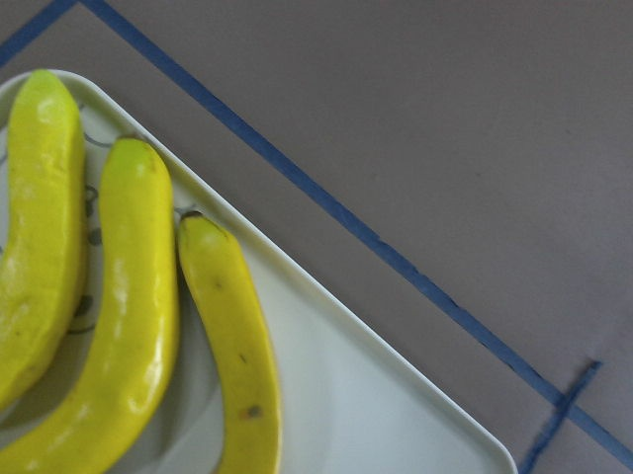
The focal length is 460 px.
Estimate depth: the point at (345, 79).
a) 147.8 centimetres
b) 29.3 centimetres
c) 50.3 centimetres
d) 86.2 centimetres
b
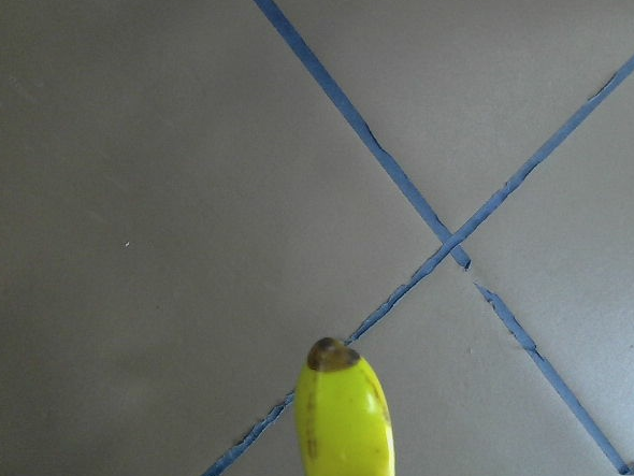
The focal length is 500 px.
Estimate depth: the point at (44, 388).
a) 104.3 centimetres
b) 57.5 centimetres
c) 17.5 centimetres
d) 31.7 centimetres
d
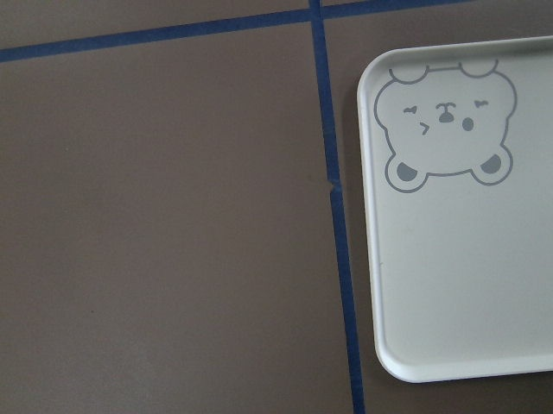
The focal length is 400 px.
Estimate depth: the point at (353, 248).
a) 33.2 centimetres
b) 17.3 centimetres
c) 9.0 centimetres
a
